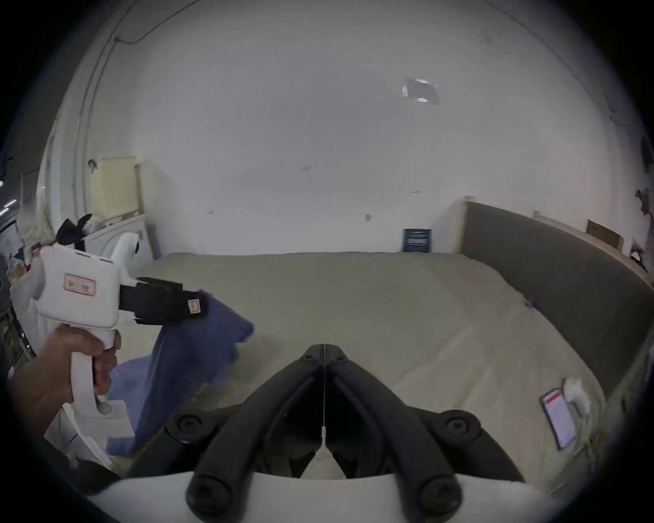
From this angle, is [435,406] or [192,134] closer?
[435,406]

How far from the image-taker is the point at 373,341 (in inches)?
17.27

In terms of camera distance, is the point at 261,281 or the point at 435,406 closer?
the point at 435,406

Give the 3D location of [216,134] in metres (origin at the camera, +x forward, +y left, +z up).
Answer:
(0.891, 0.681, 0.784)

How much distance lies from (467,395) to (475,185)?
1.16 meters

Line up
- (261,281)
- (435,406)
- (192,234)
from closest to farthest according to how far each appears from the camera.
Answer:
(435,406)
(261,281)
(192,234)

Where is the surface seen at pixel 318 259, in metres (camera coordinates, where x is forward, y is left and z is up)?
(0.997, 0.043, 0.014)

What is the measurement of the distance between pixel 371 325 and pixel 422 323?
0.14 metres

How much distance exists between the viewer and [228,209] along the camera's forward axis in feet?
3.51

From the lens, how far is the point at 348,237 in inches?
43.00

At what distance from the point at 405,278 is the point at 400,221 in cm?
43.8

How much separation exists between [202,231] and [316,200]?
812mm

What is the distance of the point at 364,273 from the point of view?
2.634ft

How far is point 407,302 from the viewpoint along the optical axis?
576mm

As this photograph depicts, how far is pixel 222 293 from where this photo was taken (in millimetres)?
658

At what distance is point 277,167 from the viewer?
0.97 meters

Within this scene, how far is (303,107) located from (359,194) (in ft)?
1.93

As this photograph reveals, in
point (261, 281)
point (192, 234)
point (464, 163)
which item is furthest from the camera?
point (192, 234)

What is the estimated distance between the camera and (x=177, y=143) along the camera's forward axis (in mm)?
904

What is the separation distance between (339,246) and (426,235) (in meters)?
0.53

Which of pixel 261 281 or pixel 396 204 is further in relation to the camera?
pixel 396 204

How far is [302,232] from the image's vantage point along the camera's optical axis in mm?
1093

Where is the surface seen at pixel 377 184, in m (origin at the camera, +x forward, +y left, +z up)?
(0.973, -0.272, 0.421)
